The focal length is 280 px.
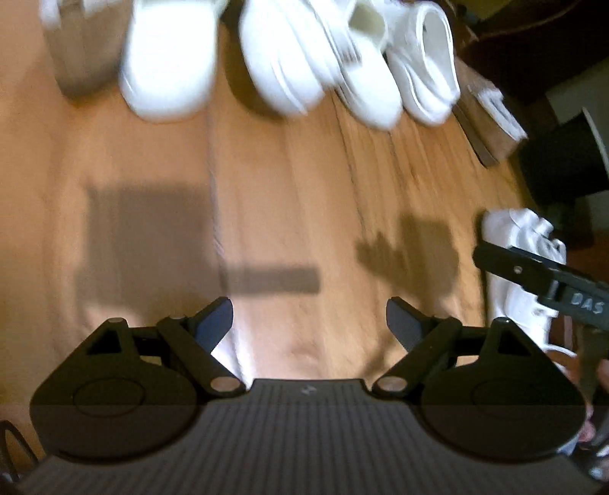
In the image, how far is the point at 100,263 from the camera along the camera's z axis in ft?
0.504

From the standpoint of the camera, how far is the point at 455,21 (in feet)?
1.612

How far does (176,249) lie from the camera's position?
0.599 feet

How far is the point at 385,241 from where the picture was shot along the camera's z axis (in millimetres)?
276

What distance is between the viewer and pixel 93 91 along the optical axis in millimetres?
165

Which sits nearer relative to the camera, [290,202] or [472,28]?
[290,202]

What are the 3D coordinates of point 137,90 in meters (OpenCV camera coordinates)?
(-0.130, -0.111, 0.165)

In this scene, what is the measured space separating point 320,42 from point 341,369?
26.4 cm

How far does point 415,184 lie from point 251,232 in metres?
0.213

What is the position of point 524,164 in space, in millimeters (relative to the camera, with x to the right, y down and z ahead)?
(566, -192, 567)

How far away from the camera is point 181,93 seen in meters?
0.181

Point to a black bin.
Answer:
(563,160)

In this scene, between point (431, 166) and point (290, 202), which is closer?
point (290, 202)

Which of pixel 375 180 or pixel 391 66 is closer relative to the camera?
pixel 375 180

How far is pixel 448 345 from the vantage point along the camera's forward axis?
0.076 m

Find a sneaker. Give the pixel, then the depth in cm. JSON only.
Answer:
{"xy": [499, 289], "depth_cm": 32.6}

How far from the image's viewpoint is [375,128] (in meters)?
0.306

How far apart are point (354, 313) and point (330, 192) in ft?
0.362

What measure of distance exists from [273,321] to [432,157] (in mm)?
304
